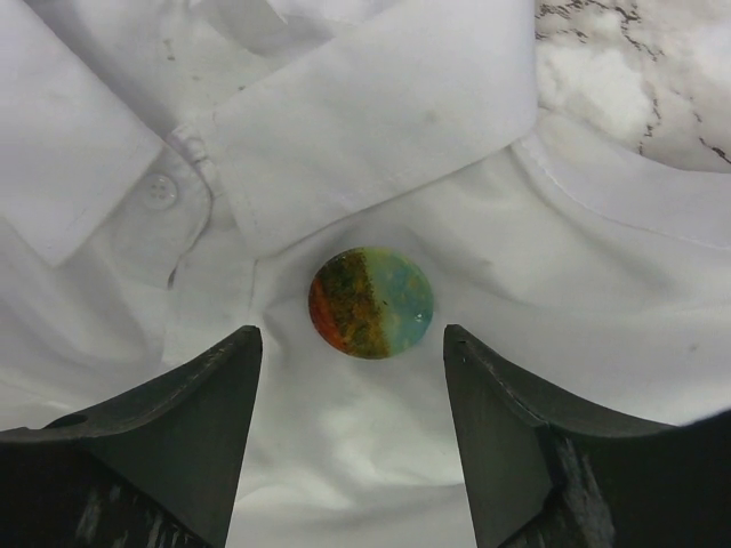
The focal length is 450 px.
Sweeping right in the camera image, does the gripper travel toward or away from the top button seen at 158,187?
away from
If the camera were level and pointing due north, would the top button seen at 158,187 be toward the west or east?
west
